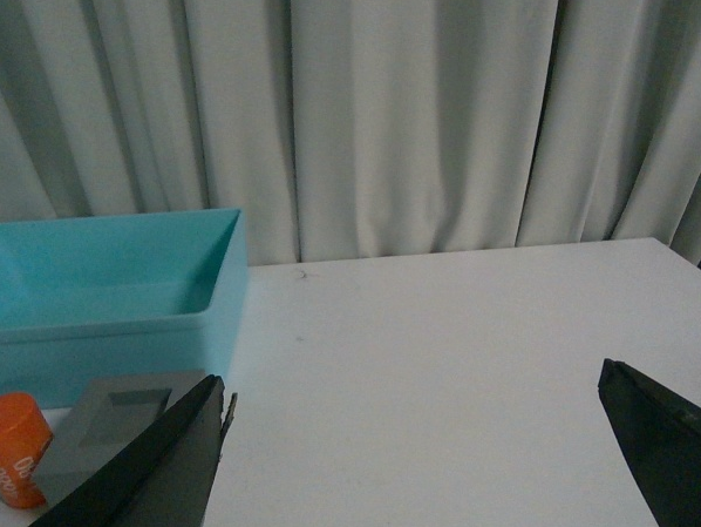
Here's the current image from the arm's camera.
From where the picture was taken, the square-recess cube at (x=115, y=416) is about 35.8 centimetres away.
Point (x=195, y=141) sits 58.4 centimetres from the camera.
Along the optical axis, point (x=328, y=269) lies beyond point (x=637, y=394) by 59.3 centimetres.
The orange cylinder at (x=12, y=448) and the square-recess cube at (x=115, y=416) are 7.0 centimetres apart.
